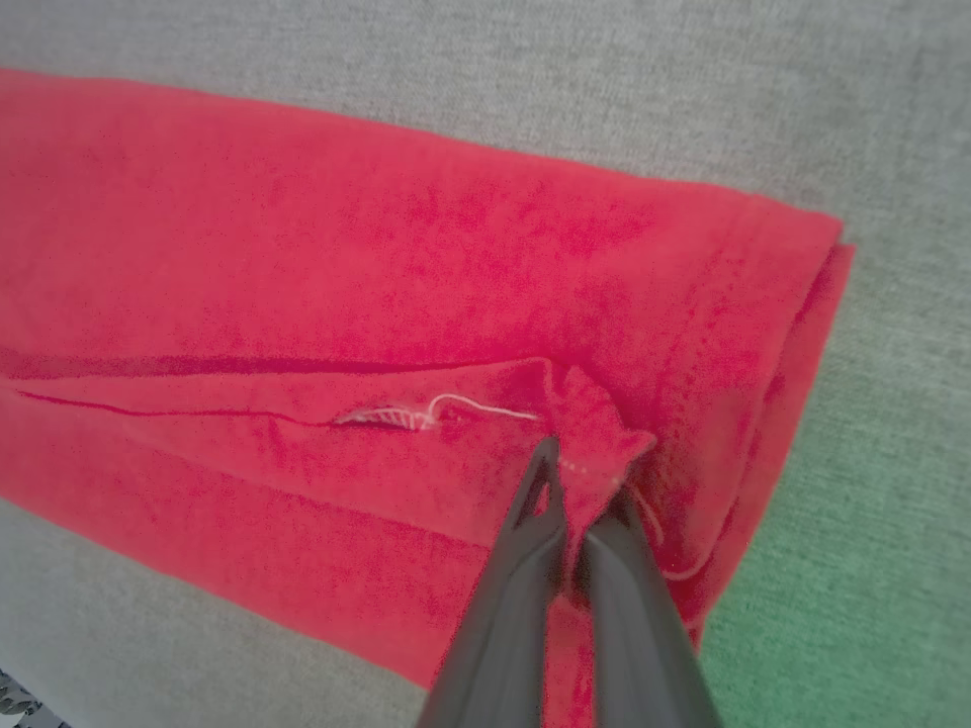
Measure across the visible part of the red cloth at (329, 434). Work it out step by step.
True span ≈ 12.9 cm
Edge pixels: (293, 627), (387, 126)
Span in pixels = √((387 − 293)² + (627 − 126)²) = 510 px
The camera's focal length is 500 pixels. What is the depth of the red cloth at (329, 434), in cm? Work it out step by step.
Depth = focal length × true span ÷ span in pixels = 500 × 12.9 ÷ 510 = 12.6 cm
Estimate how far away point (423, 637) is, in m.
0.112
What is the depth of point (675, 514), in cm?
9.4
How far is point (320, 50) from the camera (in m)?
0.137
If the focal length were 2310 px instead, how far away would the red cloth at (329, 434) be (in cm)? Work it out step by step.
Depth = focal length × true span ÷ span in pixels = 2310 × 12.9 ÷ 510 = 58.4 cm
